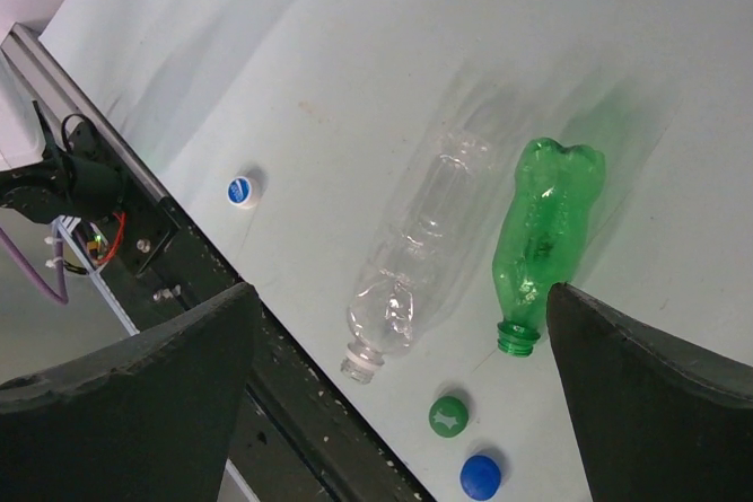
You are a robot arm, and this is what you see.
Imagine arms parked at each side of the frame. Which arm, right or left, would need to stretch less to reach the bottle at x=560, y=174? -> Right
Someone directly behind the camera, looking where it looks, wants to face the bottle at x=560, y=174. Should they turn left or right? -> Right
If this image were a map with north pointing up, which of the blue cap at x=481, y=476 or the bottle at x=560, y=174 would lie further north? -> The bottle
